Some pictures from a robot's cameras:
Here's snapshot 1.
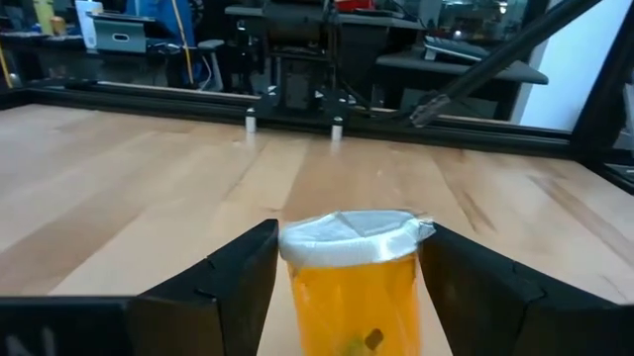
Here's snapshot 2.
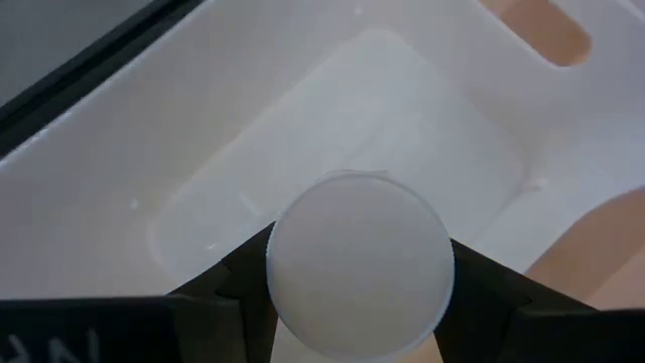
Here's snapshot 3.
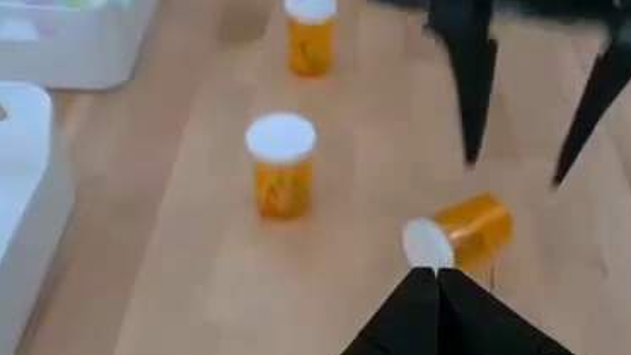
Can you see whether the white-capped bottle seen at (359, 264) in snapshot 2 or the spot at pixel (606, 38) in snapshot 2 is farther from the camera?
The spot at pixel (606, 38) in snapshot 2
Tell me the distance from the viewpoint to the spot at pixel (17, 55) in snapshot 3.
0.468 m
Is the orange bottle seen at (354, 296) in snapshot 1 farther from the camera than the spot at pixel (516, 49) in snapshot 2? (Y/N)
N
